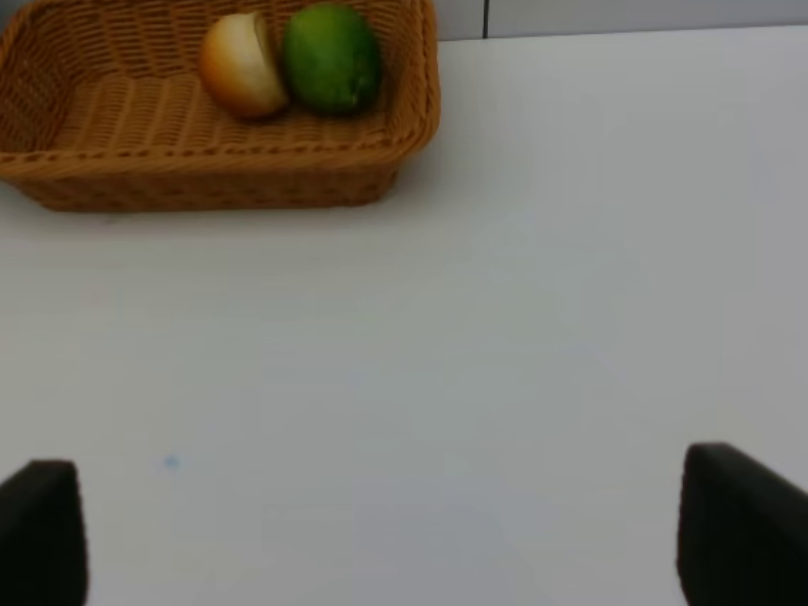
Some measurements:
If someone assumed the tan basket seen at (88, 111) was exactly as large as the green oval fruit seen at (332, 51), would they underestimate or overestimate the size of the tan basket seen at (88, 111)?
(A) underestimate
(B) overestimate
A
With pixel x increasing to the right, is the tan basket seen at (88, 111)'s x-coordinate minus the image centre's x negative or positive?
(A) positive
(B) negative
B
